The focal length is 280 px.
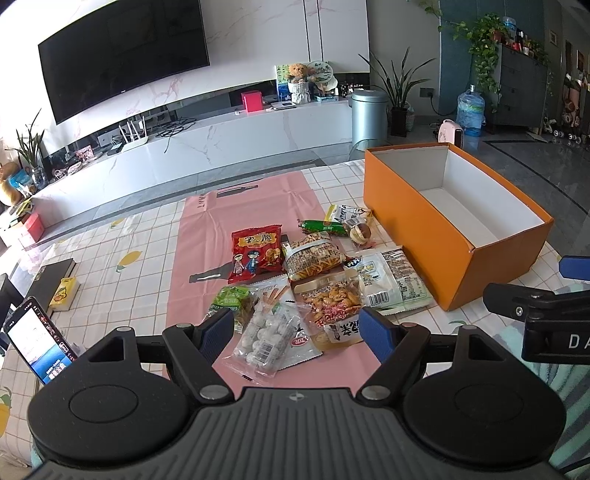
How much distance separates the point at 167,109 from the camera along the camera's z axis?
161.9cm

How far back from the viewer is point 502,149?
1738 mm

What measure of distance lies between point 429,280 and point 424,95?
93.45 inches

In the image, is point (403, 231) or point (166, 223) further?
point (166, 223)

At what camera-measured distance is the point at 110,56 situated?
112.8 cm

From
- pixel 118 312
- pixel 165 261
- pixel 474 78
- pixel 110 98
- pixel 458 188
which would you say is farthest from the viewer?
pixel 474 78

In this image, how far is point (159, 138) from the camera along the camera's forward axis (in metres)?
1.52

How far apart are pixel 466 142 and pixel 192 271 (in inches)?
90.43

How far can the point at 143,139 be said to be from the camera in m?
1.55

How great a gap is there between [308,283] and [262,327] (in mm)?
95

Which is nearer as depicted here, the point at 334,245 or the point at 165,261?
the point at 334,245

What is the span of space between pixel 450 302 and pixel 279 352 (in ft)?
0.74

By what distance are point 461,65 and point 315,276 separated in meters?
2.73

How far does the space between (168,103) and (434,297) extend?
196.7 cm

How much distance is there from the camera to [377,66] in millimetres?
1753

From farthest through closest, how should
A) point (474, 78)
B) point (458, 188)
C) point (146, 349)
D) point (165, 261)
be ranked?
1. point (474, 78)
2. point (458, 188)
3. point (165, 261)
4. point (146, 349)

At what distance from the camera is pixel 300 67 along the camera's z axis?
159.5cm

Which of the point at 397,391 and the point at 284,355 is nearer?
the point at 397,391

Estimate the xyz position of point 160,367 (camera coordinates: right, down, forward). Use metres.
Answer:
(-0.170, 0.151, 0.290)

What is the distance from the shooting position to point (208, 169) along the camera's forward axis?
5.665 feet

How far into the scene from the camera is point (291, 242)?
0.42 meters

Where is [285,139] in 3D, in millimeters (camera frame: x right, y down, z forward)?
(-67, -721, 1745)

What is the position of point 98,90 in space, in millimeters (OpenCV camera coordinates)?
(-1312, -1039, 1243)
